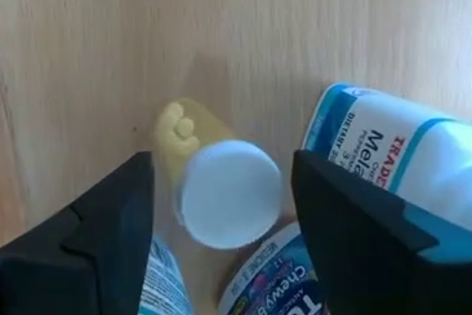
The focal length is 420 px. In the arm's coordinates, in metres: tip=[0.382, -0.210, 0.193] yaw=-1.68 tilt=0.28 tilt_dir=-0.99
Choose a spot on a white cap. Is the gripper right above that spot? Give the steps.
White cap: at (219, 191)
Going straight down, the gripper lands at: (229, 167)
Offset right in the picture ≈ -0.006 m
Offset up in the picture ≈ -0.002 m
Picture right, in the arm's axes = (cos(yaw), sin(yaw)) = (cos(-1.68), sin(-1.68)) = (-0.109, -0.994)
Picture up, in the arm's axes = (-sin(yaw), cos(yaw)) = (0.994, -0.109)
Move = offset right * picture right + offset up * picture up = -0.006 * (-0.109, -0.994) + (-0.002) * (0.994, -0.109) = (-0.001, 0.006) m
Goal = tip + move = (0.382, -0.210) + (-0.001, 0.006) = (0.381, -0.204) m
Length of the move = sqrt((-0.001)^2 + 0.006^2) = 0.006 m
Lined up (within 0.02 m)? 0.006 < 0.02, so yes
